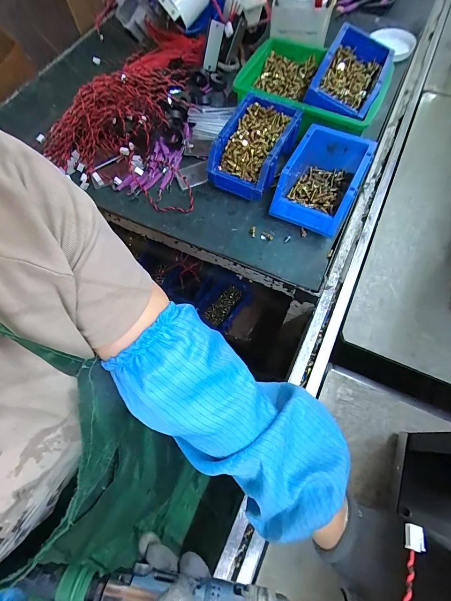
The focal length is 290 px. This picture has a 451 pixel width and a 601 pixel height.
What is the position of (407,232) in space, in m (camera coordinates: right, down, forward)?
(0.311, -0.116, 0.501)

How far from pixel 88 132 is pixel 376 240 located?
52.0 centimetres

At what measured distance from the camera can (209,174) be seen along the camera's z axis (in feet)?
1.604

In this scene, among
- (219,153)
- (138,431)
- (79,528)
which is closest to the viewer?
(79,528)

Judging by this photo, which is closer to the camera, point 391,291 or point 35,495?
point 35,495

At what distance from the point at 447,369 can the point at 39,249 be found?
489 millimetres

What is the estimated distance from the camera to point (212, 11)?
576mm

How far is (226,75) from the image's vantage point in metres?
0.617

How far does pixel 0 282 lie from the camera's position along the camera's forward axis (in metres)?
0.176

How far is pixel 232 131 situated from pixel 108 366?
1.392ft

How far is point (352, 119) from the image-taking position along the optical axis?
485mm

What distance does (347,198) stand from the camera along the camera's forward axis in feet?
1.412

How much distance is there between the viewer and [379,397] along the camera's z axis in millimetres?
392

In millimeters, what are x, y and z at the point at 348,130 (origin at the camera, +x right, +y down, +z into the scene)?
(205, -283, 488)

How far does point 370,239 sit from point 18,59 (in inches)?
61.03

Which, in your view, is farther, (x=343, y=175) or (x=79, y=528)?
(x=343, y=175)

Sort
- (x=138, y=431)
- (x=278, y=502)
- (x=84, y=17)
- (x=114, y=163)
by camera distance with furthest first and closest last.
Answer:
(x=84, y=17) → (x=114, y=163) → (x=138, y=431) → (x=278, y=502)

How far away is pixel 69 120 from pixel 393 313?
2.024 feet

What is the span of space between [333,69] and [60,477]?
0.713 m

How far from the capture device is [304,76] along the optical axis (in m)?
0.585

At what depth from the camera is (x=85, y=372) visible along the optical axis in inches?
8.98

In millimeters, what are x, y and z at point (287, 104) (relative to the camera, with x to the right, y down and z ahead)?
(108, -340, 509)

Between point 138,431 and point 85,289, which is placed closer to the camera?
point 85,289
